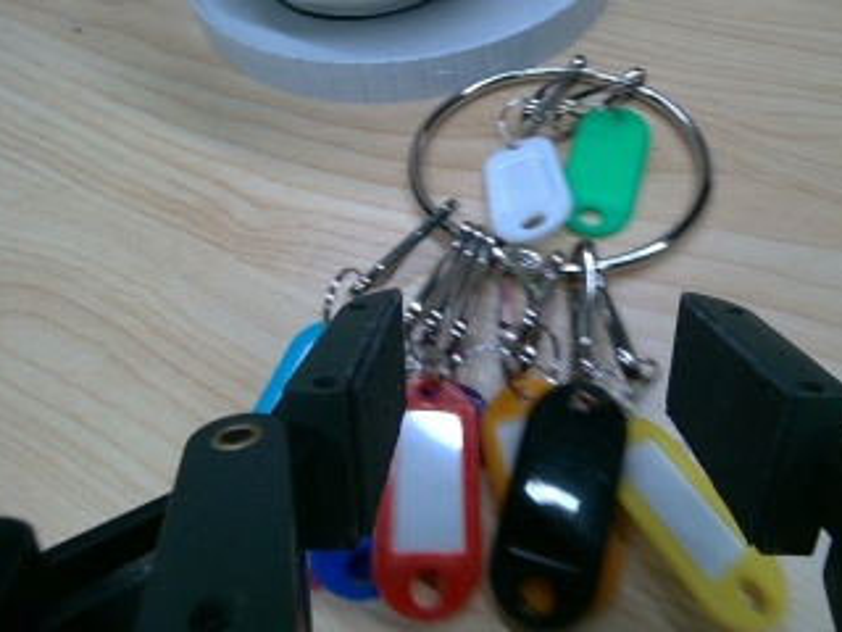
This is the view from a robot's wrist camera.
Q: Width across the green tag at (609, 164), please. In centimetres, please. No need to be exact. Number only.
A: 2
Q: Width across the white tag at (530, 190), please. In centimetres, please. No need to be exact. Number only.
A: 2
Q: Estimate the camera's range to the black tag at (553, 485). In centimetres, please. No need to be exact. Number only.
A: 11
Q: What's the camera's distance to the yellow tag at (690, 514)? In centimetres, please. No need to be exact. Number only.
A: 11
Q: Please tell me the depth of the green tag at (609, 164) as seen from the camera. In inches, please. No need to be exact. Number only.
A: 7
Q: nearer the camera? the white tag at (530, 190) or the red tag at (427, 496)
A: red tag
